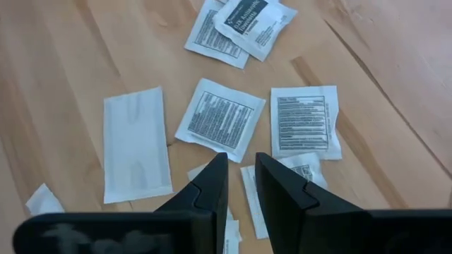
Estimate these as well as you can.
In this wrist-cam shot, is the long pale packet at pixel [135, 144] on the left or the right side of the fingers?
Should be left.
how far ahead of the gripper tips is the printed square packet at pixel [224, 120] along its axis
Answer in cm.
Around 7.5 cm to go.
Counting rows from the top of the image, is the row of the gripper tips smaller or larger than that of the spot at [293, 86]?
The row number is larger for the gripper tips.
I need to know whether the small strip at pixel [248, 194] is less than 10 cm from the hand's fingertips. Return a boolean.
true
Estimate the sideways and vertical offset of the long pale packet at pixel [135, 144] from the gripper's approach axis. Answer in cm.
The gripper should go 8.3 cm to the left and 2.3 cm down.
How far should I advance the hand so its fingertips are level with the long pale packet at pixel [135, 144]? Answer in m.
0.075 m.
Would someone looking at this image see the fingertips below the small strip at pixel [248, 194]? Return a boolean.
False.
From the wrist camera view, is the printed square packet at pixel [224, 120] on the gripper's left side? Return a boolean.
true
